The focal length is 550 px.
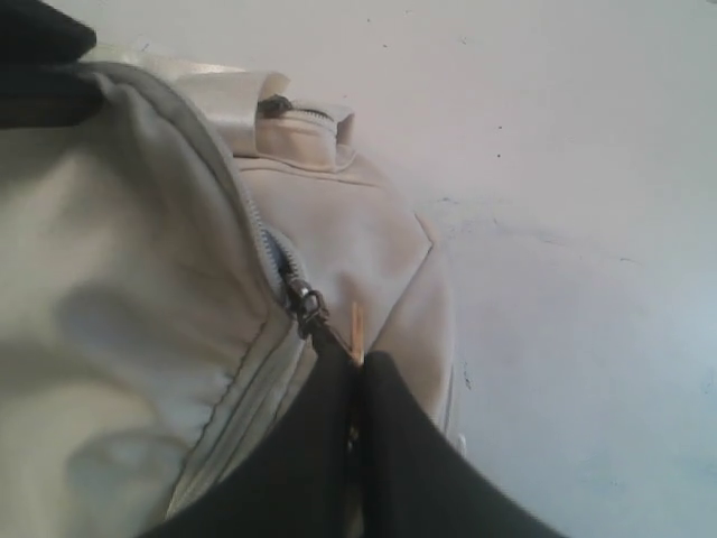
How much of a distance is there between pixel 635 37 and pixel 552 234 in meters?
0.183

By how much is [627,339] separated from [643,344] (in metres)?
0.010

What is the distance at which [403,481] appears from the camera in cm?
7.1

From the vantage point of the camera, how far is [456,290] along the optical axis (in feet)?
1.172

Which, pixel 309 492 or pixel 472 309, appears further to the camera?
pixel 472 309

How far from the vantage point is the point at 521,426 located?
1.093 ft

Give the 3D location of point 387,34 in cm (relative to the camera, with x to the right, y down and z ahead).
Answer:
(2.3, -15.9, 41.6)

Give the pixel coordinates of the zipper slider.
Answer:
(305, 309)

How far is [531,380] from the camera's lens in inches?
13.47

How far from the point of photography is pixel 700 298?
1.200 ft

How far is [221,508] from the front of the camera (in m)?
0.063

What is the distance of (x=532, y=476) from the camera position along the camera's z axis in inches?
12.78

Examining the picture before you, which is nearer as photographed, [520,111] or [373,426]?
[373,426]

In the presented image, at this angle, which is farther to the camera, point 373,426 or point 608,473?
point 608,473

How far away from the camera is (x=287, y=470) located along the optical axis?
7.3 cm

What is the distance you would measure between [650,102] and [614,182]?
7.5 centimetres

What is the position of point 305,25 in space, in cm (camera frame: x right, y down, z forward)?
(-3.8, -16.4, 41.3)

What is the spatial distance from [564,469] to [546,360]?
63 mm
